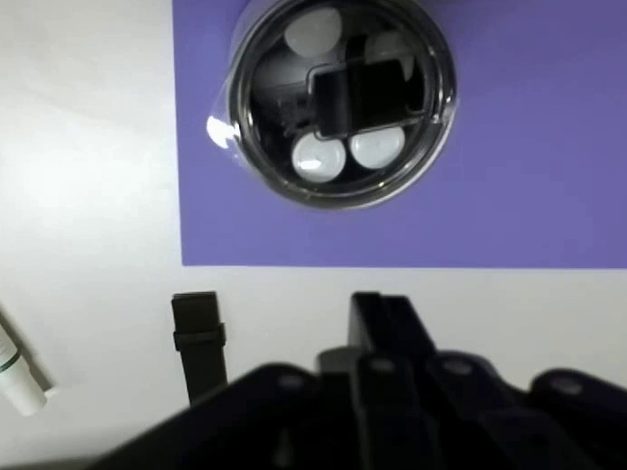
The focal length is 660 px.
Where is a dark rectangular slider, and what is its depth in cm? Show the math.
Position in the image: (373, 99)
Endpoints: (312, 110), (406, 84)
Span in the image = √((406 − 312)² + (110 − 84)²) = 98 px
True span ≈ 3.6 cm
Depth = focal length × true span / span in the image = 660 × 3.6 / 98 = 24.2 cm
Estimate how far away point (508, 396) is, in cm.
11.9
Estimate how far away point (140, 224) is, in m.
0.369
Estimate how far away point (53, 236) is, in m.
0.370
